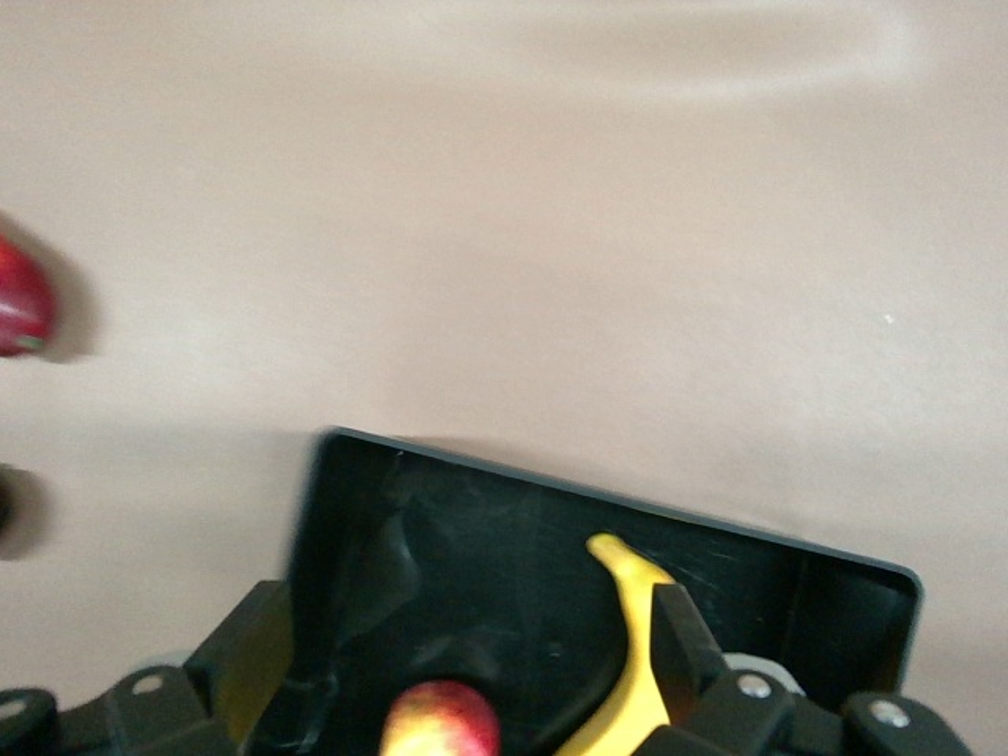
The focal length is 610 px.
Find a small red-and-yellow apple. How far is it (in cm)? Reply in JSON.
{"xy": [441, 723], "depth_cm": 34.5}
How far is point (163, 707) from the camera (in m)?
0.097
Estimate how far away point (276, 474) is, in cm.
41.1
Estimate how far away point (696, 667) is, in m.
0.116
